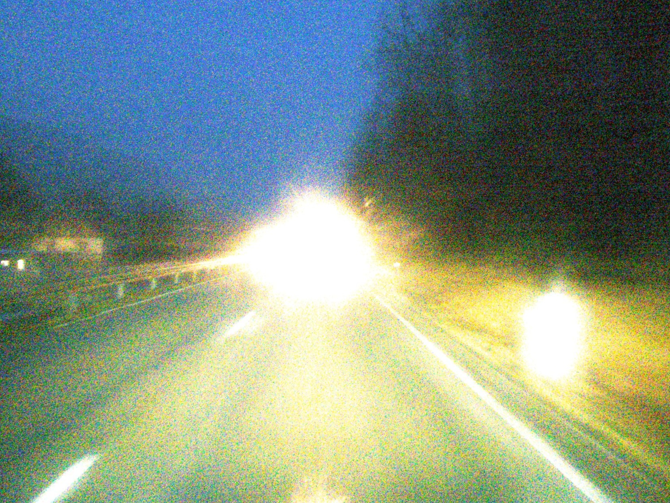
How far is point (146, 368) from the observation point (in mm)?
8704

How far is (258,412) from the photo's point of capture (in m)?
6.52

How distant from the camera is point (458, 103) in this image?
27.3 meters

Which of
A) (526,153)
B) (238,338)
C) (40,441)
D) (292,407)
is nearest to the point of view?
(40,441)

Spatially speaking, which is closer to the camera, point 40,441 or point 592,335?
point 40,441

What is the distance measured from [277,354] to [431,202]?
115 feet

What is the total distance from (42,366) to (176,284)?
59.8 ft

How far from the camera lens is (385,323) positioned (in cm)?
1460

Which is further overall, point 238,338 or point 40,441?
point 238,338

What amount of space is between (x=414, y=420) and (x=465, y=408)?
0.74 meters

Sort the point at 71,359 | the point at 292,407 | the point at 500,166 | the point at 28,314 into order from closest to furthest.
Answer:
1. the point at 292,407
2. the point at 71,359
3. the point at 28,314
4. the point at 500,166

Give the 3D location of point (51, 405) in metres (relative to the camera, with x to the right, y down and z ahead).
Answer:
(-2.72, 1.40, 6.71)

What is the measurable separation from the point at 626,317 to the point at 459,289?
32.8ft

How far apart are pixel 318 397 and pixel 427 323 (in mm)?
7588

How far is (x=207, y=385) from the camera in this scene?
7739mm

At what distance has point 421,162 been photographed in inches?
1709

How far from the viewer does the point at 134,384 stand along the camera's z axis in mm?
7840

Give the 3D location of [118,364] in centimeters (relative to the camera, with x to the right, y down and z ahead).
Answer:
(-285, 141, 923)

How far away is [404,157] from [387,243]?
20.3m

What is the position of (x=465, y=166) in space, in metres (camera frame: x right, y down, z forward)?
(6.29, -3.90, 33.44)

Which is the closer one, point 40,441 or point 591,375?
point 40,441

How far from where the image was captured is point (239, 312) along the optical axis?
16186mm

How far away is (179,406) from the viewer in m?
6.64
